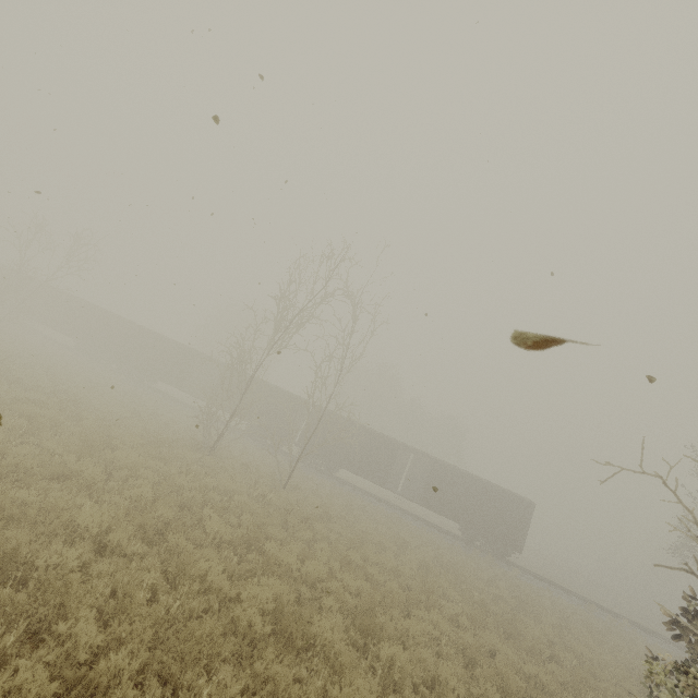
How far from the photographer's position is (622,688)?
10273mm

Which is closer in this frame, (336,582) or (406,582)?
(336,582)

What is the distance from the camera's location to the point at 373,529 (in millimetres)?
17062

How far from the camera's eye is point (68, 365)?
945 inches

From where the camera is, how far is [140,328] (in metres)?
33.1

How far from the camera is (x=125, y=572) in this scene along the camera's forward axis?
5.49 meters

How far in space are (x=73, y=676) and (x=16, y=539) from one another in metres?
2.27

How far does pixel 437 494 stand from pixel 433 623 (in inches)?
739

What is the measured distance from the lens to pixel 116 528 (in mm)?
6473

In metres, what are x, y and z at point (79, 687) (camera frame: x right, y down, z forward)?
(-2.65, 3.32, 3.42)

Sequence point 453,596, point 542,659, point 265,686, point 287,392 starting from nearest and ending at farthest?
point 265,686
point 542,659
point 453,596
point 287,392

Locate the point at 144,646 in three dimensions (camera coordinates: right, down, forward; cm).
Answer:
(-239, 348, 409)

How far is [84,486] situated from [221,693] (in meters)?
5.71

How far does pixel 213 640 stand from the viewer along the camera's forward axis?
4.71 metres

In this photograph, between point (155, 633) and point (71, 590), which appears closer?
point (71, 590)

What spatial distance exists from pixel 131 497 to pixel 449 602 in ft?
34.9

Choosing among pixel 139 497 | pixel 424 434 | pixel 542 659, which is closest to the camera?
pixel 139 497

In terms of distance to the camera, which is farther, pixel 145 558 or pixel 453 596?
pixel 453 596

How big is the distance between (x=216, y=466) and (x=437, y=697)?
12.9 meters
